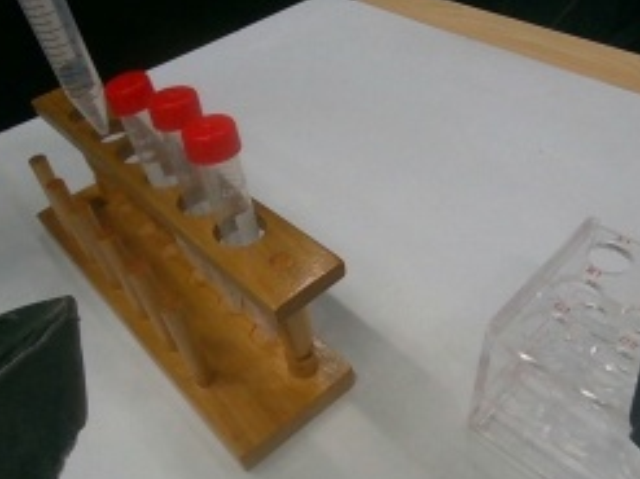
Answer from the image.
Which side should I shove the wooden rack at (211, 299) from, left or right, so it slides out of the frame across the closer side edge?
Right.
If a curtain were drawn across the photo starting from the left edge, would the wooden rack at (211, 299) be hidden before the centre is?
Yes.
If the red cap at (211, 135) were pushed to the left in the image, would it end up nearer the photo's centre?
No.
